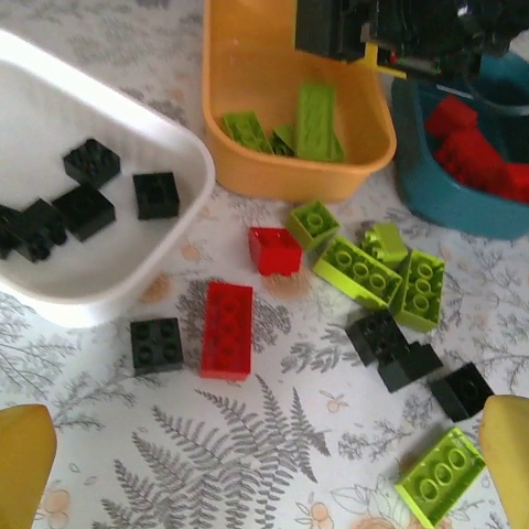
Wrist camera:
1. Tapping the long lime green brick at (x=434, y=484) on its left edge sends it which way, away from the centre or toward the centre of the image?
away from the centre
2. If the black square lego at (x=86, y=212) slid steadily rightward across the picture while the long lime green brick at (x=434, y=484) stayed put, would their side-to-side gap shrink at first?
yes
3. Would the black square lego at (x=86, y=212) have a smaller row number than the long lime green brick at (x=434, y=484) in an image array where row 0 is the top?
yes
